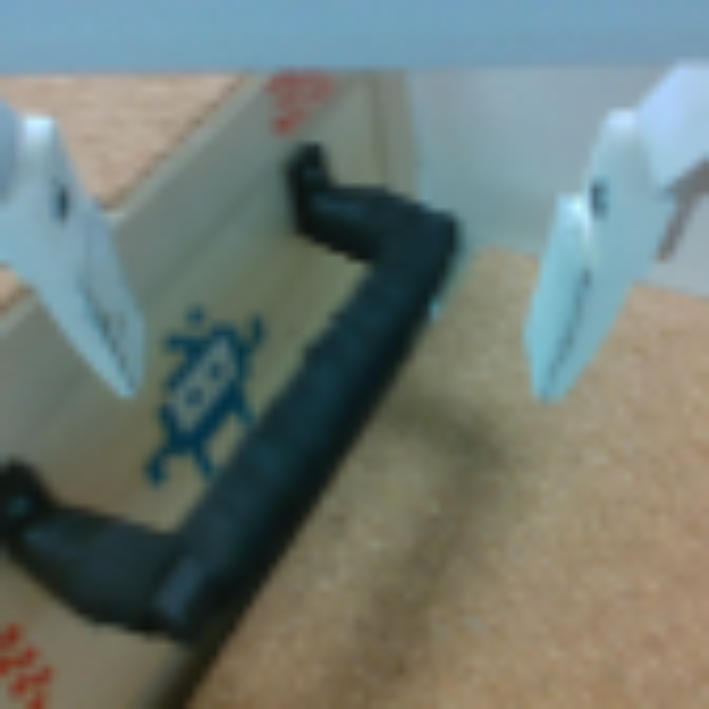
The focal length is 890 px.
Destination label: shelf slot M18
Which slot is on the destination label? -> Slot M18
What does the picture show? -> A black handle is fixed to a pale panel with blue and red pixel-style designs, above a speckled tan surface, with two white gripper fingers on either side.
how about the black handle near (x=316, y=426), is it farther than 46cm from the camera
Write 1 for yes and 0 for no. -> 0
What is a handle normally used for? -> It is used for gripping something to pull, open or carry it.
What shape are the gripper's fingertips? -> Tapered and pointed
